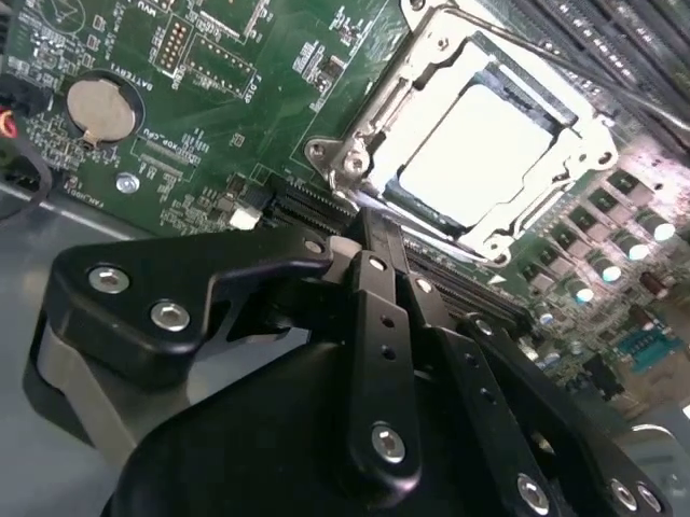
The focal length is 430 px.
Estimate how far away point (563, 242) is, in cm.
18.4
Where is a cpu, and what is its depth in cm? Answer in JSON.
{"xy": [480, 145], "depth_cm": 15.0}
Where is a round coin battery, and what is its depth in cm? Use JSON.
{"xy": [102, 108], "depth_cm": 13.4}
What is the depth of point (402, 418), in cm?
6.8
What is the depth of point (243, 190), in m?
0.161
